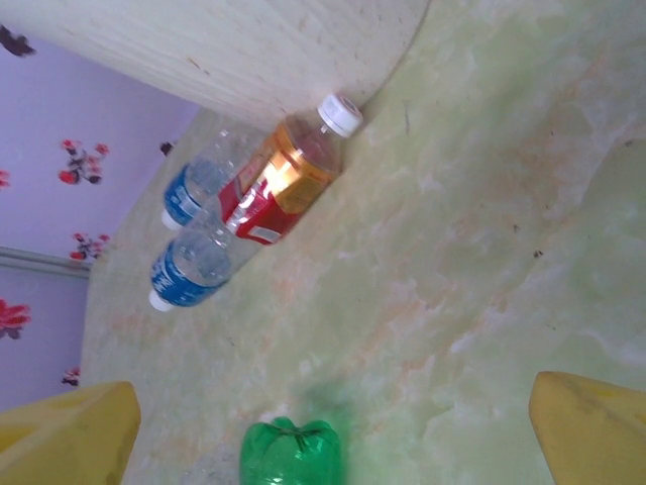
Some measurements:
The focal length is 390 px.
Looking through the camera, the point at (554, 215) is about 19.0 cm away.
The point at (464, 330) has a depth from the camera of 20.9 cm.
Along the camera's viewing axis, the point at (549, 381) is 8.5 cm out.
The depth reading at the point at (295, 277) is 32.4 cm.
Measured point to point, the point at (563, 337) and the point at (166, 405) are 41.2 cm apart.
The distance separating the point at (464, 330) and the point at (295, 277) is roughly 15.3 cm.
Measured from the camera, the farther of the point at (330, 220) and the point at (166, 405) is the point at (166, 405).
